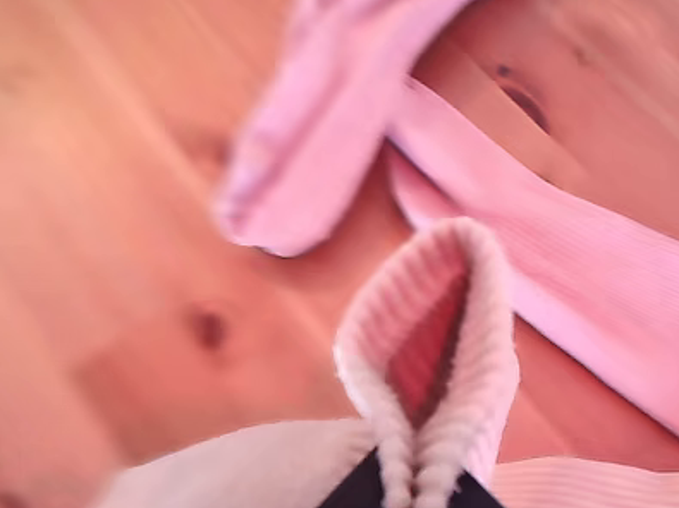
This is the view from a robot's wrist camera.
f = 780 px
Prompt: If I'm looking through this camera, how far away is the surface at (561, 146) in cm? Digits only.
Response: 35.8

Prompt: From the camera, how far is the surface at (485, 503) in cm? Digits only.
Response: 10.2

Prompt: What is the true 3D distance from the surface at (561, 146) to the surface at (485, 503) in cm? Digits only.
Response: 28.2

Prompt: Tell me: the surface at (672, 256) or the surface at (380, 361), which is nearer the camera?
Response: surface at (380, 361)

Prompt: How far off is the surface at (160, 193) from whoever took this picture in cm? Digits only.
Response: 35.5

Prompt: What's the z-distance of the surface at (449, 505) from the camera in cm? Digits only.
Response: 10.3

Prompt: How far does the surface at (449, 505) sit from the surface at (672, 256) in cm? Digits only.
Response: 25.2

